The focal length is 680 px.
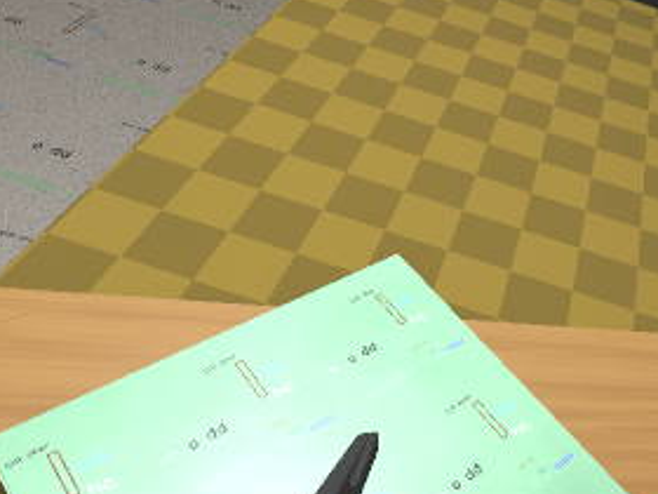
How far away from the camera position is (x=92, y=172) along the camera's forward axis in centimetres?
126.7

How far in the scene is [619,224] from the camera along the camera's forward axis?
0.332m

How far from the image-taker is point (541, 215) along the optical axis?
33.2 centimetres

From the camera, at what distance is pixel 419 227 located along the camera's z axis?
320 millimetres

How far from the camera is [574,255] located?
31.3 centimetres

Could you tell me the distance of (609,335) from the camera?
0.909 feet
